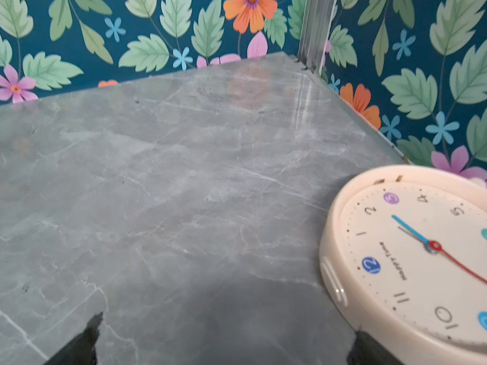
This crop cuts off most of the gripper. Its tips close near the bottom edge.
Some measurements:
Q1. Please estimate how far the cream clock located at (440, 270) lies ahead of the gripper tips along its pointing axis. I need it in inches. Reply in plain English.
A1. The forward offset of the cream clock located at (440, 270) from the gripper's fingertips along the approach axis is 2.3 inches.

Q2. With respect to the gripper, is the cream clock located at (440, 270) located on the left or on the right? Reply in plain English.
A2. To grasp the cream clock located at (440, 270), the jaws have to slide right.

